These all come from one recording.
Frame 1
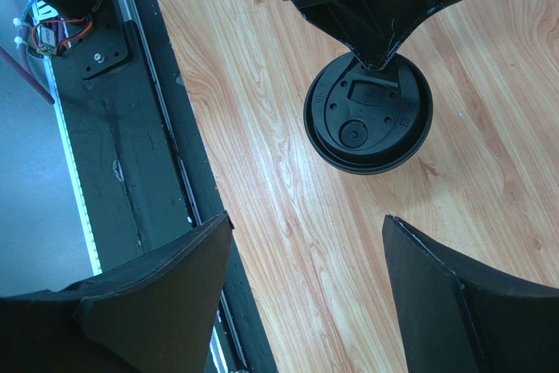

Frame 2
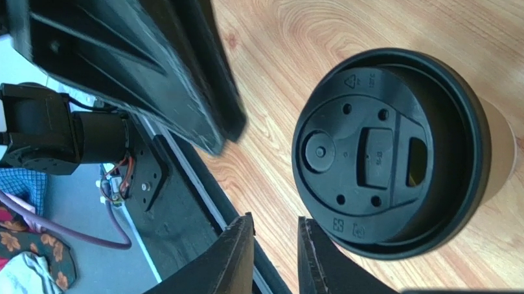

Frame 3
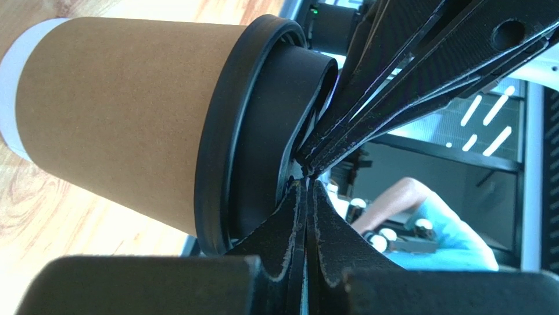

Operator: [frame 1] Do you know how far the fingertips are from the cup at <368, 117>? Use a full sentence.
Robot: Measured from the fingertips, the cup at <368, 117> is 101 mm away.
